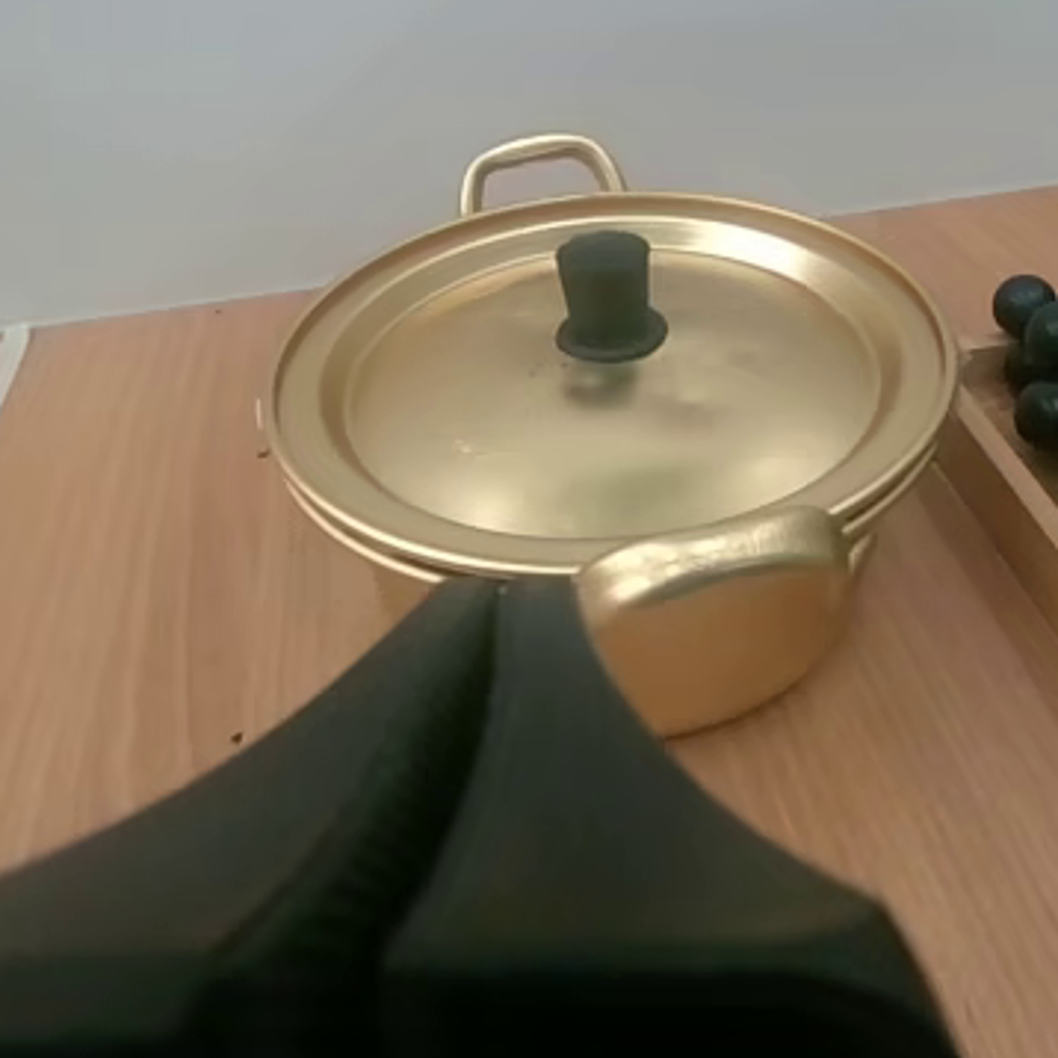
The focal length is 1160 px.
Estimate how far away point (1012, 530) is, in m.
0.32
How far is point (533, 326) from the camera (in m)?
0.30
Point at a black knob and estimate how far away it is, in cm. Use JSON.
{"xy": [613, 326], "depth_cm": 28.1}
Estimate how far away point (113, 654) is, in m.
0.31
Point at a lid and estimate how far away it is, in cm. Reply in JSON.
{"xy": [548, 385], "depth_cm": 27.7}
